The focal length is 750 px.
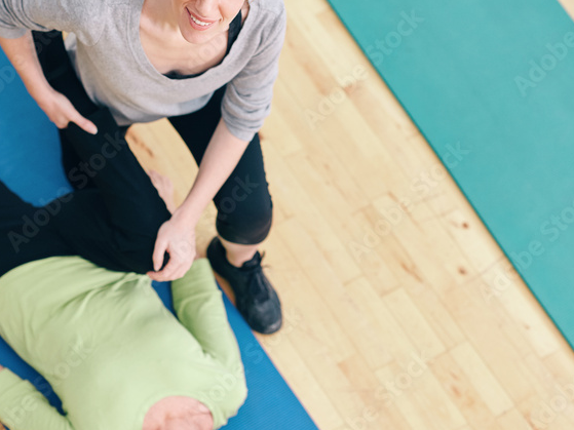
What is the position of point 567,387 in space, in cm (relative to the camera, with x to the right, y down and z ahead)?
(90, 56, 239)

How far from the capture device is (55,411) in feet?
6.54

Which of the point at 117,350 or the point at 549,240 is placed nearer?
the point at 117,350

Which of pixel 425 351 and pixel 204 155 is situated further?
pixel 425 351

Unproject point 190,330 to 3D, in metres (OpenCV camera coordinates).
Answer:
(-0.28, 0.34, 2.17)

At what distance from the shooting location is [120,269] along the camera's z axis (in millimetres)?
2071

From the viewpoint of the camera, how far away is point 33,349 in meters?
2.02

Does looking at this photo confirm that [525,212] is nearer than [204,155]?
No

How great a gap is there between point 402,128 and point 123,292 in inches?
44.8

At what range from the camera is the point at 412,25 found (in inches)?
108

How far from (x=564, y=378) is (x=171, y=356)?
4.19ft

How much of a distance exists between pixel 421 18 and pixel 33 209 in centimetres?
154

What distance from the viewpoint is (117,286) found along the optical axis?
2.09 meters

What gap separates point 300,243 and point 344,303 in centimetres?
24

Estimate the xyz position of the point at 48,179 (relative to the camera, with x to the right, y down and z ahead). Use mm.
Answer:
(-739, -111, 2323)

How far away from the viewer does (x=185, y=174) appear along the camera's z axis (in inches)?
96.4

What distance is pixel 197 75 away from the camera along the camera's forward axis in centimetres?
177

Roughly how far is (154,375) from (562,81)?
181 centimetres

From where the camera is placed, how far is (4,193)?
2141mm

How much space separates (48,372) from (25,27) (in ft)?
2.96

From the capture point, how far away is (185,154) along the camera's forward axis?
8.15ft
